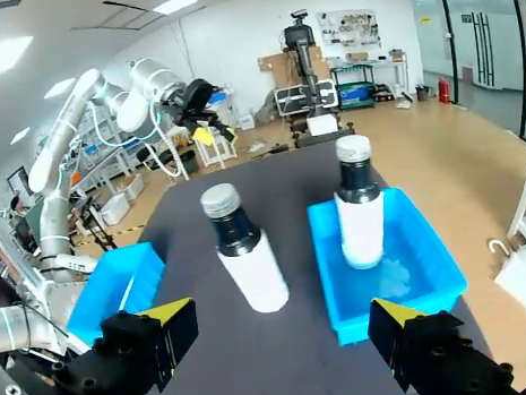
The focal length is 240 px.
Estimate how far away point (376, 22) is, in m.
3.00
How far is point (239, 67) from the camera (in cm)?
343.9
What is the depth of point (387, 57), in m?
3.44
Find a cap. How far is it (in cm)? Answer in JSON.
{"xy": [220, 200], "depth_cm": 23.7}
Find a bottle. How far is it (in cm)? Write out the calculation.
Position in the image: (244, 251)
Endpoints: (223, 262), (265, 235)
Span in pixels = √((265 - 223)² + (262 - 235)²) = 50 px
Real span ≈ 6.0 cm
Depth = focal length · real span / span in pixels = 240 · 6.0 / 50 = 28.8 cm
